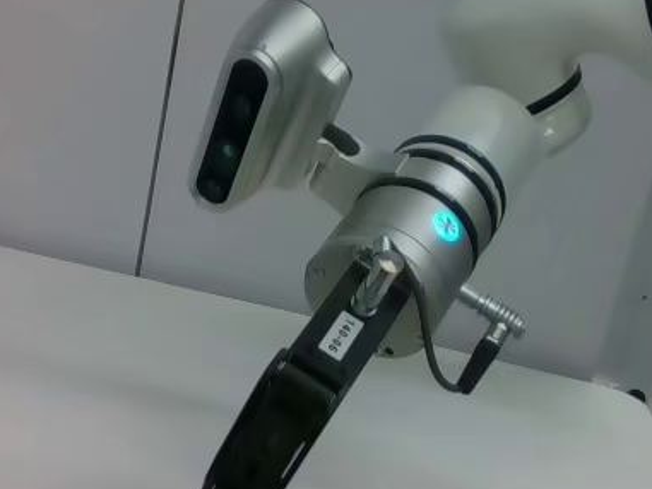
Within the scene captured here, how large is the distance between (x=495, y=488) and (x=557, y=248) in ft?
0.917

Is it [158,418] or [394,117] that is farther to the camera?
[394,117]

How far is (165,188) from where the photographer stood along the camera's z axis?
833 millimetres

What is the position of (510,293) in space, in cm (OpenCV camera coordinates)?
(14.8, 3.9, 83.8)

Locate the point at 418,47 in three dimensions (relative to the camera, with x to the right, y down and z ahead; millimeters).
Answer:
(70, -150, 794)

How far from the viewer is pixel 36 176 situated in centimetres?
83.7

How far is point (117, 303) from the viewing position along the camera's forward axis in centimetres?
76.9

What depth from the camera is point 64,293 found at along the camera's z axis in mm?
770

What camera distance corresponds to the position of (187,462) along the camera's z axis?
553 millimetres

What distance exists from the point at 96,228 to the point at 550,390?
0.380 m

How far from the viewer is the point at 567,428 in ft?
2.348

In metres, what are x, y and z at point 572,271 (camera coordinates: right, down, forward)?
(0.195, 0.021, 0.833)

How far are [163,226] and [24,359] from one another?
22.7cm

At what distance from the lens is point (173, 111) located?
816mm

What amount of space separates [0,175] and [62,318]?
180mm

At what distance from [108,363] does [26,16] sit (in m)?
0.305

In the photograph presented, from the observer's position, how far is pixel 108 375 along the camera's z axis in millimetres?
641

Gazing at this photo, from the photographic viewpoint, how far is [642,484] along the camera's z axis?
0.651 m

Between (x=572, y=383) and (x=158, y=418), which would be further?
(x=572, y=383)

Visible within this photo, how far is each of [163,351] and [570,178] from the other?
1.130ft

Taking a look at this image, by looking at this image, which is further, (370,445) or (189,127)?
(189,127)
